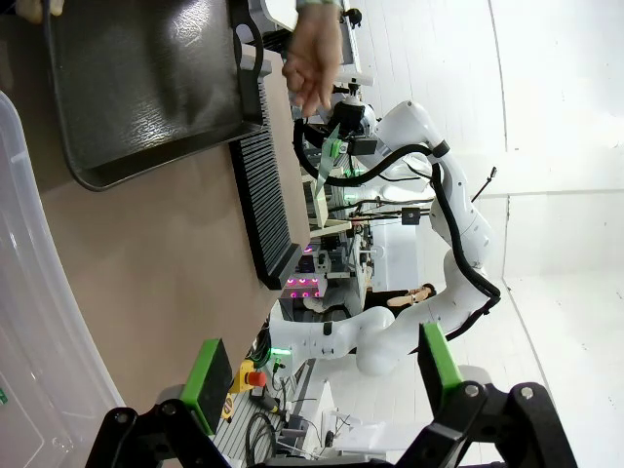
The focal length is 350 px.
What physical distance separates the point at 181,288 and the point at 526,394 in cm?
46.4

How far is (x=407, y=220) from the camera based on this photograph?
7.904ft

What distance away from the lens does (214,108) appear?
53.5 cm

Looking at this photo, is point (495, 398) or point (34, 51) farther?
point (34, 51)

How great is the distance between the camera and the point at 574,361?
284.3 centimetres

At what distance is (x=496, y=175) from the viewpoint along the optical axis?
13.320 feet

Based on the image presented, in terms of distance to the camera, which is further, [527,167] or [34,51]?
[527,167]

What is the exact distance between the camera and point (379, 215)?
2627 millimetres

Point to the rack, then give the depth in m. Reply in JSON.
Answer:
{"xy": [264, 195], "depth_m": 0.746}

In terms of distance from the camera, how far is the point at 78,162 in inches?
11.42

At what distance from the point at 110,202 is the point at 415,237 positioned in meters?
2.629

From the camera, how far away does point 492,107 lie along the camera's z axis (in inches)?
146.79

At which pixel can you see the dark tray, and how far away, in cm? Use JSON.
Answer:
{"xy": [147, 79], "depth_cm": 37.8}

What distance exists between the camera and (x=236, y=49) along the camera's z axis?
1.877 ft

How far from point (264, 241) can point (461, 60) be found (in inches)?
158.71

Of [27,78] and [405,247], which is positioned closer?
[27,78]

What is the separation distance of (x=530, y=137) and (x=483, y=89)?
0.879 metres

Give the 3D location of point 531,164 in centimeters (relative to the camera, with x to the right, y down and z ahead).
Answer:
(282.1, -96.2, 387.2)

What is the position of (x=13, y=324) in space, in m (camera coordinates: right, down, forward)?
(-0.252, 0.072, 0.215)
